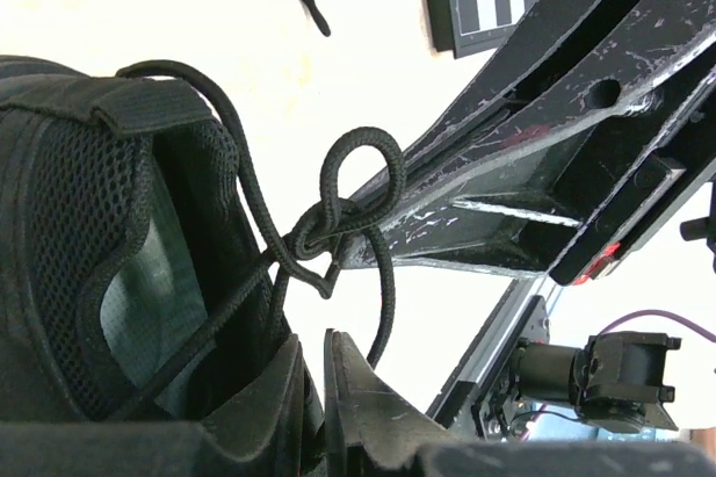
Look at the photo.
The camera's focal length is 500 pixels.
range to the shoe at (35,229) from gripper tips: 3.2 inches
